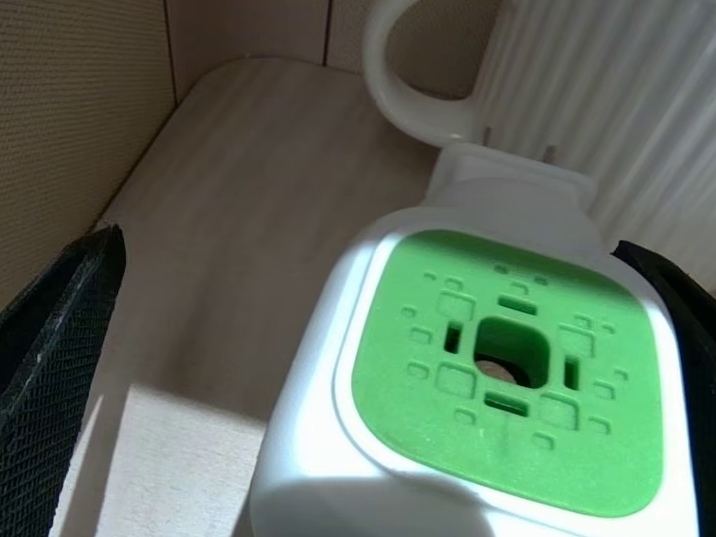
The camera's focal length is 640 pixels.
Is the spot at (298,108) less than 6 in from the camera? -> Nope.
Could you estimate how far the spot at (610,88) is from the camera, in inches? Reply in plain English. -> Along the camera's viewing axis, the spot at (610,88) is 5.6 in out.
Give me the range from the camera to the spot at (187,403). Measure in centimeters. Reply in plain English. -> Along the camera's viewing axis, the spot at (187,403) is 16.4 cm out.
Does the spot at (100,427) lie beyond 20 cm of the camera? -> Nope.
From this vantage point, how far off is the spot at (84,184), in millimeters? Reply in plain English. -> The estimated depth of the spot at (84,184) from the camera is 183 mm.
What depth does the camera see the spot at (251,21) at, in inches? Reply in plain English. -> The spot at (251,21) sits 9.7 in from the camera.
